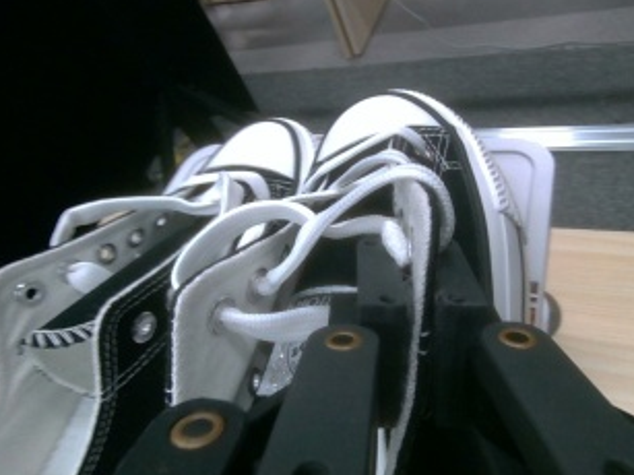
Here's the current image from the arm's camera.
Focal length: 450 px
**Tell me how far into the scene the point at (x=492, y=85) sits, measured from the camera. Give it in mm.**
Somewhere near 1325mm.

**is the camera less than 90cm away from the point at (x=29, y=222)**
no

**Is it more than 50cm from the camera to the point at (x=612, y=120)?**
yes

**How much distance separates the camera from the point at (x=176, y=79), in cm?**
Close to 134.4cm.

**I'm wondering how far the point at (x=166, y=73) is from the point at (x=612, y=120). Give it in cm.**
About 123.1cm.

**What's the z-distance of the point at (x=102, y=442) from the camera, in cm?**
Approximately 14.4cm.

